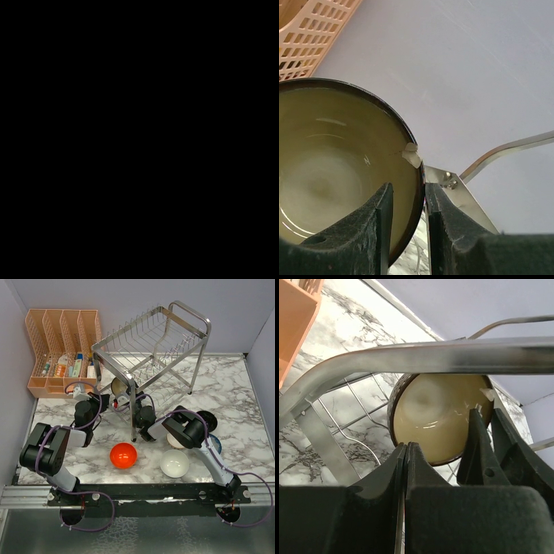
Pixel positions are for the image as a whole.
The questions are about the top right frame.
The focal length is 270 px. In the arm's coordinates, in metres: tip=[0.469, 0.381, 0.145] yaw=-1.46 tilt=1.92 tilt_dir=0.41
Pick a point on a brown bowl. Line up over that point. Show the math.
Brown bowl: at (319, 174)
Going straight down, the gripper lands at: (409, 186)
Offset right in the picture ≈ -0.042 m
Offset up in the picture ≈ 0.022 m
Picture right, in the arm's axes = (cos(yaw), sin(yaw)) = (cos(-1.46), sin(-1.46)) = (0.111, -0.994)
Picture up, in the arm's axes = (-sin(yaw), cos(yaw)) = (0.994, 0.111)
Move = offset right * picture right + offset up * picture up = -0.042 * (0.111, -0.994) + 0.022 * (0.994, 0.111) = (0.017, 0.044) m
Target = tip + move = (0.469, 0.381) + (0.017, 0.044) = (0.486, 0.425) m
Distance to move = sqrt(0.017^2 + 0.044^2) = 0.047 m
Lined up to begin with (within 0.02 m)? 0.047 >= 0.02, so no
